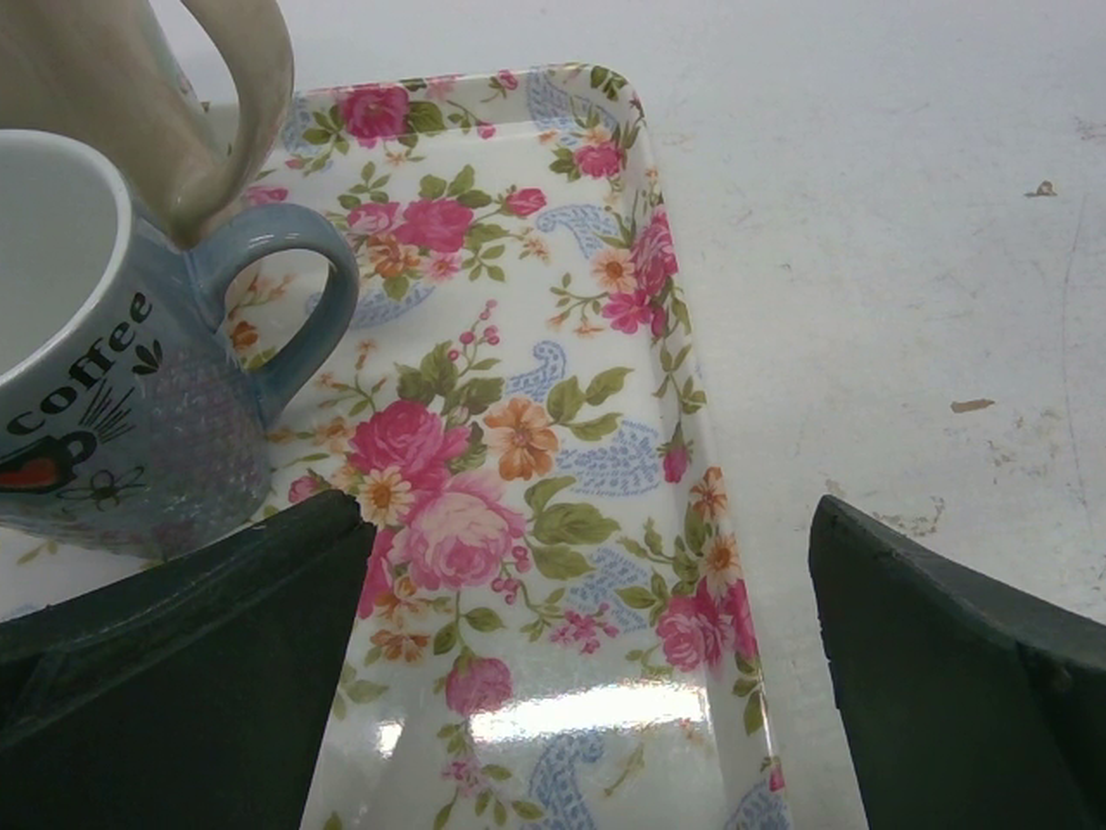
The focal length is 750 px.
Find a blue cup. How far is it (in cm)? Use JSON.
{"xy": [73, 407], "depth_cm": 12.7}
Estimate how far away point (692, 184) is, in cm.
25.7
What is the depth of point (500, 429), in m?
0.211
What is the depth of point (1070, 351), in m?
0.221
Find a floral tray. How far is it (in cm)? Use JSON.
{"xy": [552, 690], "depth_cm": 17.8}
